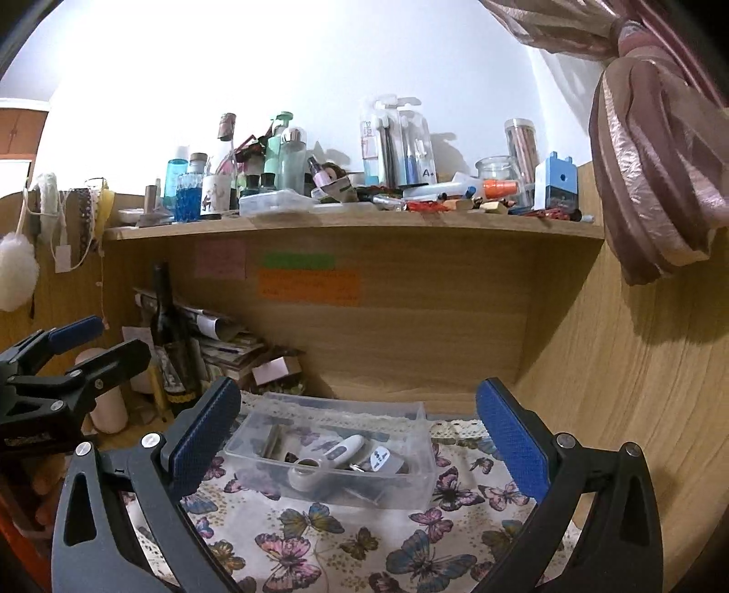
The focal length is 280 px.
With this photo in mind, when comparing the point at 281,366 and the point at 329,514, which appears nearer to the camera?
the point at 329,514

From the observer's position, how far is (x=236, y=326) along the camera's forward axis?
545 mm

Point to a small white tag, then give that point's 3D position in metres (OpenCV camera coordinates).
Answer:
(381,459), at (0.031, 0.208, 0.334)

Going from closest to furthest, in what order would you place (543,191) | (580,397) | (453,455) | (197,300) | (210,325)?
1. (580,397)
2. (543,191)
3. (453,455)
4. (210,325)
5. (197,300)

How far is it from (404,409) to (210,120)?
29.24 inches

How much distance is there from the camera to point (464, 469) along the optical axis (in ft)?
1.109

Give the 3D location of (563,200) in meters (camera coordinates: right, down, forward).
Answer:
(0.255, -0.126, 0.264)

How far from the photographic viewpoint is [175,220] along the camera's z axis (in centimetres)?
34.4

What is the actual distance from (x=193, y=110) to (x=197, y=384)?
0.653 meters

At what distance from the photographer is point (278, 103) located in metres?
0.468

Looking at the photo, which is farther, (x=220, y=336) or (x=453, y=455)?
(x=220, y=336)

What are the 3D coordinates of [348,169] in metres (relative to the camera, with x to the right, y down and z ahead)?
(-0.017, -0.244, 0.477)

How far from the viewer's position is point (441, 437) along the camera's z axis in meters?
0.423

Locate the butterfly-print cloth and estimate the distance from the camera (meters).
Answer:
[346, 538], 0.235 meters

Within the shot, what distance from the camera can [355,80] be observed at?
17.02 inches

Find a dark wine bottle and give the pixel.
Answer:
(171, 329)

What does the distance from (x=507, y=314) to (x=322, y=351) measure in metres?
0.355

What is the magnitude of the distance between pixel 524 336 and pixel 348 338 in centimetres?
33.2

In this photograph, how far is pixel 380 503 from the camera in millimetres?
278

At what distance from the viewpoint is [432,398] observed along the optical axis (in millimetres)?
515

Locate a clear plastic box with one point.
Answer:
(410, 484)
